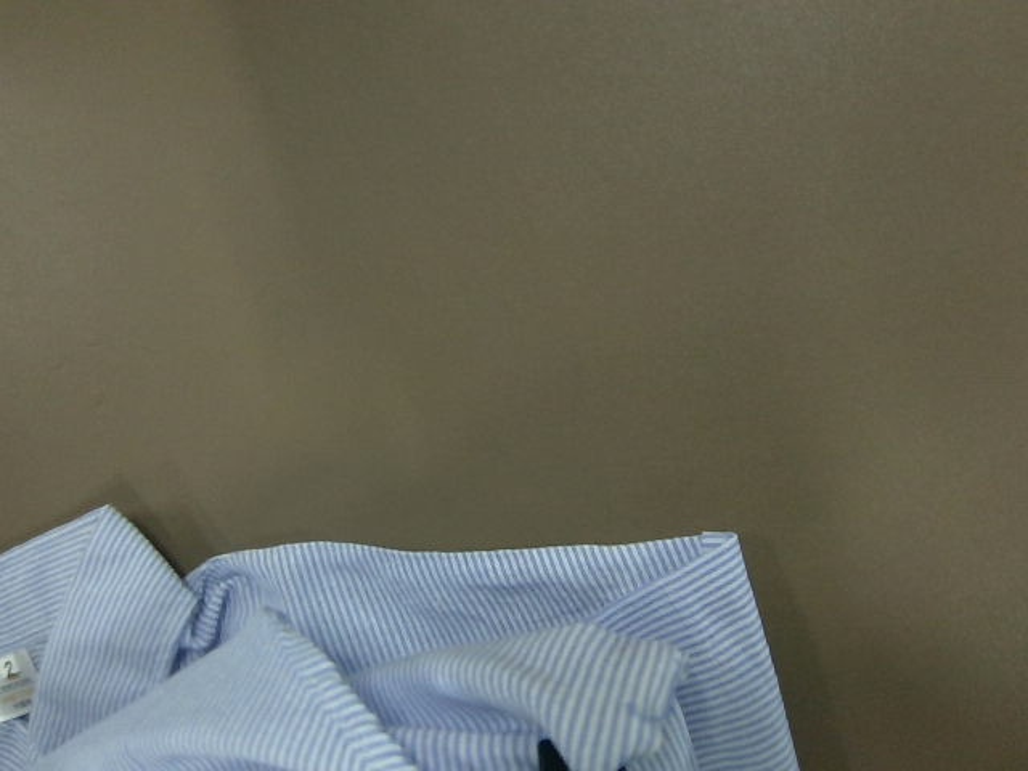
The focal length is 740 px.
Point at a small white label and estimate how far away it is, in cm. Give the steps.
Position in the image: (16, 665)
Edge pixels: (18, 651), (18, 717)
Size in the image = 717 − 651 = 66 px
True size ≈ 2.6 cm
Depth = focal length × true size ÷ size in the image = 740 × 2.6 ÷ 66 = 29.2 cm
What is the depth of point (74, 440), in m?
0.276
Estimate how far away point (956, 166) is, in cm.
19.7
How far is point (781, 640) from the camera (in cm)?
21.8
